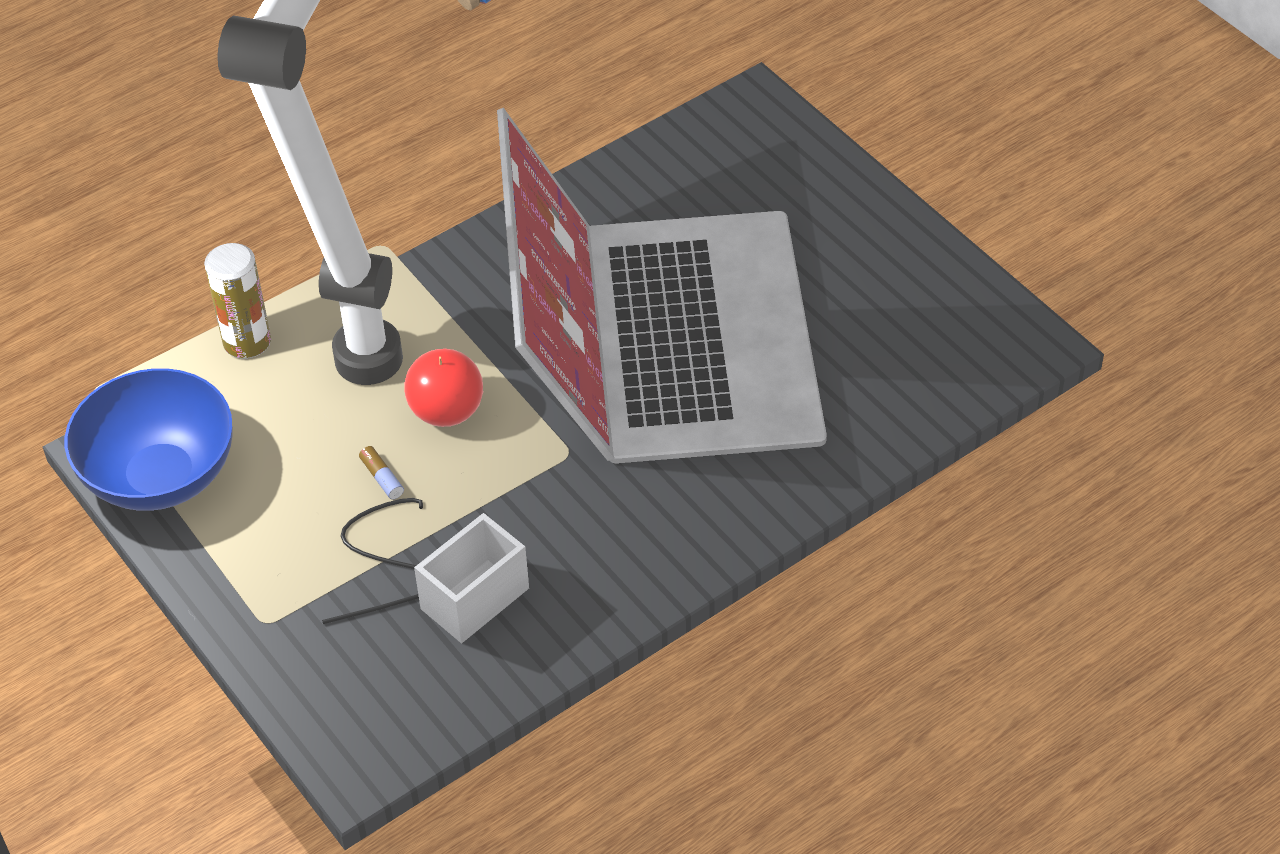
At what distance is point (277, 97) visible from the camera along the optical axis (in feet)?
7.162

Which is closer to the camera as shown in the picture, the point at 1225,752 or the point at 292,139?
the point at 292,139

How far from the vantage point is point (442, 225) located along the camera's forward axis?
12.075 feet

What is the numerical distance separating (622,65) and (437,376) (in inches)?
58.24

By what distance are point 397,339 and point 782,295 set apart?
1.397 ft

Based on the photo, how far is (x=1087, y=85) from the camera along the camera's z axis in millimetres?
3848

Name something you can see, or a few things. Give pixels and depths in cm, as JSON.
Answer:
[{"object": "bin", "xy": [472, 577], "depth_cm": 245.4}]

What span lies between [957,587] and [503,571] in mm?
1017

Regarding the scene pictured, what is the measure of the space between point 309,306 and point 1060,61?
5.387 feet

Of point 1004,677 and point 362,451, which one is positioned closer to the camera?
point 362,451

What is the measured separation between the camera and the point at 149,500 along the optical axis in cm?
245.2

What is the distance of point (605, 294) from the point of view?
2.684 m

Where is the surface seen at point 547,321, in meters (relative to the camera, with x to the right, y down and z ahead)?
(-0.095, -0.108, 2.486)

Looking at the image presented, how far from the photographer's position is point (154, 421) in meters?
2.577

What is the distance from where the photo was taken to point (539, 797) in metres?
3.044

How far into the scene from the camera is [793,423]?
8.406 ft

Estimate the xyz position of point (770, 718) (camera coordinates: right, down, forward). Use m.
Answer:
(0.167, 0.373, 3.112)
